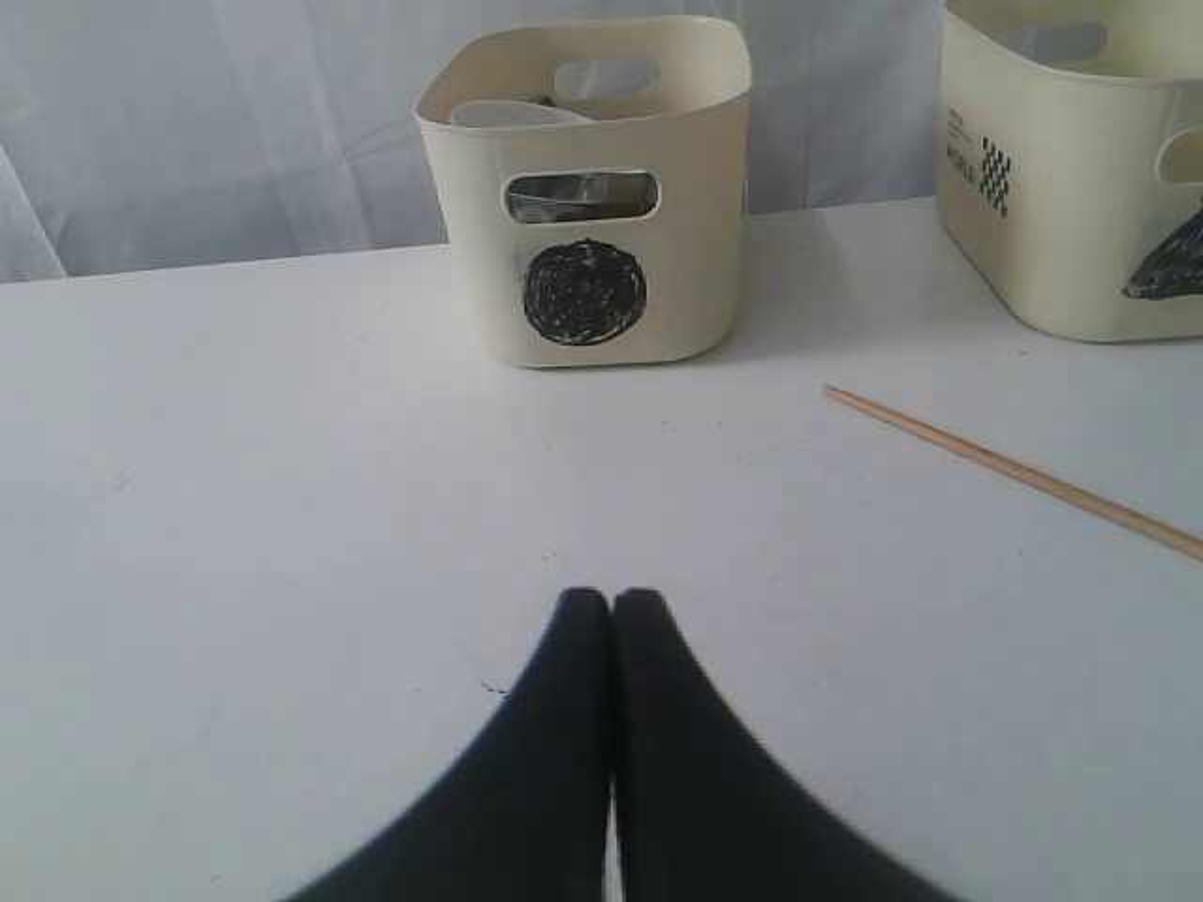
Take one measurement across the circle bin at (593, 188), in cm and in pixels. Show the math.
Physical size ≈ 15.6 cm
Edge pixels: (440, 199), (743, 186)
Size in the image = √((743 − 440)² + (199 − 186)²) = 303 px
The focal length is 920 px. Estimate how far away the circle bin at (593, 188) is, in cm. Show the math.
Depth = focal length × physical size ÷ size in the image = 920 × 15.6 ÷ 303 = 47.4 cm
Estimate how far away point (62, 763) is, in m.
0.324
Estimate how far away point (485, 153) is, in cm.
44.9
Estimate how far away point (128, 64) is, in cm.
71.4
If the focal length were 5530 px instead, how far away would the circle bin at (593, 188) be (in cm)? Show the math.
Depth = focal length × physical size ÷ size in the image = 5530 × 15.6 ÷ 303 = 284.7 cm
